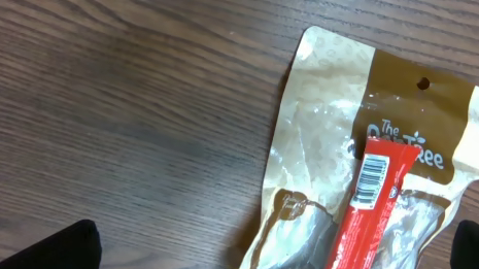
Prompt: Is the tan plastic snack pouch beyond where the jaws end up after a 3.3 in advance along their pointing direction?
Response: yes

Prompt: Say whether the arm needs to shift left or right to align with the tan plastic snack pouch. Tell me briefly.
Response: Right.

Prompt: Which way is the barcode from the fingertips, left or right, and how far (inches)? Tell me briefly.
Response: Estimate: 2.4 in to the right.

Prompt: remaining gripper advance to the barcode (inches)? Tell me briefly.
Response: Estimated 3.5 in.

